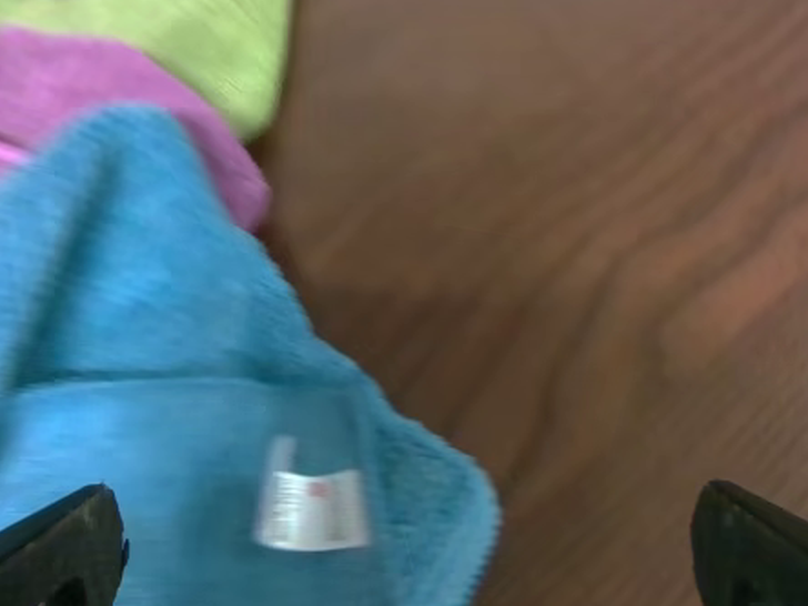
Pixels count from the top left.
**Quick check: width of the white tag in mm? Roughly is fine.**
Approx. 17mm

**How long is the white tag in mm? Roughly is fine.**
Approx. 24mm

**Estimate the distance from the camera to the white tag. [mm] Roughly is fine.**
Approx. 142mm

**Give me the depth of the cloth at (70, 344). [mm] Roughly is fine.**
Approx. 157mm

